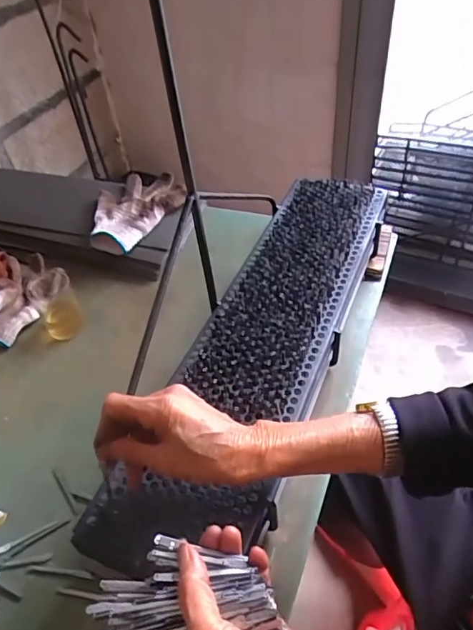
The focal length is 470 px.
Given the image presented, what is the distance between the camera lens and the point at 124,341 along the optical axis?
2.167 ft

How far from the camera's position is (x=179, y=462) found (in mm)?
360

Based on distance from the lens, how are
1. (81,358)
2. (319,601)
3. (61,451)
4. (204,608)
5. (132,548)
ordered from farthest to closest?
1. (319,601)
2. (81,358)
3. (61,451)
4. (132,548)
5. (204,608)

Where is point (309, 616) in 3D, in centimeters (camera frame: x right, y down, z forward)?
(14.6, 60.1, 93.7)

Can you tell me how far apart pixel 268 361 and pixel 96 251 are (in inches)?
15.53

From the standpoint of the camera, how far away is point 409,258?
1.614 meters

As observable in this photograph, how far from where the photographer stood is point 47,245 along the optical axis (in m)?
0.800

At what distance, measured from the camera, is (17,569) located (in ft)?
1.476

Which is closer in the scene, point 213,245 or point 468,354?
point 213,245

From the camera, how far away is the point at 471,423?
0.368m

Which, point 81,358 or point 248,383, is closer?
point 248,383

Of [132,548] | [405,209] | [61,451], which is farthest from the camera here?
[405,209]

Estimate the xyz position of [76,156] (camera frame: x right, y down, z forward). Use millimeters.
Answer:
(-537, -534, 1590)

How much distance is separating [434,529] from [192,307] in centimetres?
41.5

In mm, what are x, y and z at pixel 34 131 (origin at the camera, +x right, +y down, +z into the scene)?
(-602, -546, 1410)

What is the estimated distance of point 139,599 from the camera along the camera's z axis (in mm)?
311

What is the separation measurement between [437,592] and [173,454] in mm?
314

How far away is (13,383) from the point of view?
623mm

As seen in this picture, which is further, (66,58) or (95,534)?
(66,58)

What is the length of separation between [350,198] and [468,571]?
1.620ft

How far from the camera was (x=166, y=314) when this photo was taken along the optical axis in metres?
0.684

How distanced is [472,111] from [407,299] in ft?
1.849

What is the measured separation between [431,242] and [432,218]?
83 millimetres
